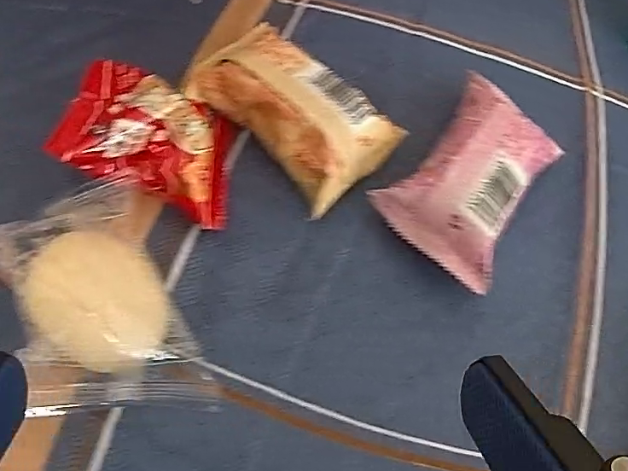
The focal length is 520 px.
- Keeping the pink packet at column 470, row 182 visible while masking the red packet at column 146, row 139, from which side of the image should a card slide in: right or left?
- left
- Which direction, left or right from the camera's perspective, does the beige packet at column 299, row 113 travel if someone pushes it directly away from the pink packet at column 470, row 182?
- left
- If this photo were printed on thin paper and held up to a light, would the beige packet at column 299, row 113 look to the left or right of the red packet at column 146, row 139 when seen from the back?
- left
